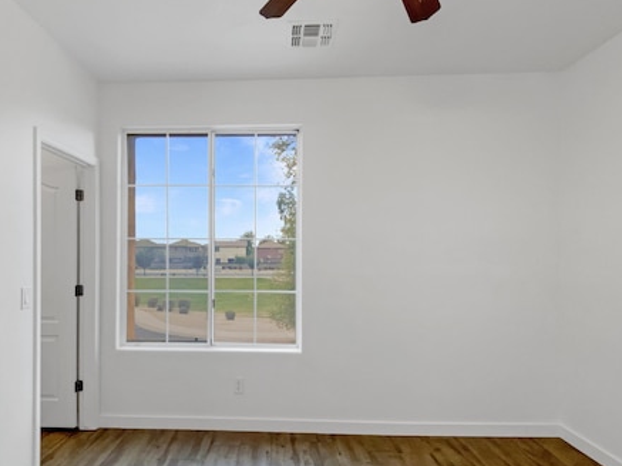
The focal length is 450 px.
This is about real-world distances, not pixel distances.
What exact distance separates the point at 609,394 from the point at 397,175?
1.99 metres

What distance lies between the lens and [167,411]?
11.0ft

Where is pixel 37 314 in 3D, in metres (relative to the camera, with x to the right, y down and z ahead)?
(-1.61, 0.48, 2.49)

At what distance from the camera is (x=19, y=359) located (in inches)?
91.0

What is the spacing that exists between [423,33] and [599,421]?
109 inches

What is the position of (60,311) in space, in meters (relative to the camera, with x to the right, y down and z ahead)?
(-1.92, 0.60, 3.27)

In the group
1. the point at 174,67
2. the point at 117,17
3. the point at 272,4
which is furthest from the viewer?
the point at 174,67

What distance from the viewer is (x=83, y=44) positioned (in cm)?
286

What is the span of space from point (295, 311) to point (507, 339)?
5.24 feet

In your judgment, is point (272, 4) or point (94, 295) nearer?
point (272, 4)

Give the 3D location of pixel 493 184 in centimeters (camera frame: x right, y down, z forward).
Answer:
(135, -35, 363)

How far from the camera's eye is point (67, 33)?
2.71 metres

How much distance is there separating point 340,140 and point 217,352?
1895 mm

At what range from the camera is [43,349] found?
3253 mm

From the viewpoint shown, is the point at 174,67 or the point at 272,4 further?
the point at 174,67

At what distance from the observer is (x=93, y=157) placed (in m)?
3.31

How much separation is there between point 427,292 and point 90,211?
2.65 m

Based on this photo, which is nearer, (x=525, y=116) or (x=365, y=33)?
(x=365, y=33)

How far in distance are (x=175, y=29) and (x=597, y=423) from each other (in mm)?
3714

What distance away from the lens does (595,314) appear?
327cm

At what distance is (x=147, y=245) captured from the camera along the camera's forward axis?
356 centimetres

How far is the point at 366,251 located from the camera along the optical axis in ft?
11.6

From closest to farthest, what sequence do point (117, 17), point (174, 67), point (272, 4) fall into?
1. point (272, 4)
2. point (117, 17)
3. point (174, 67)
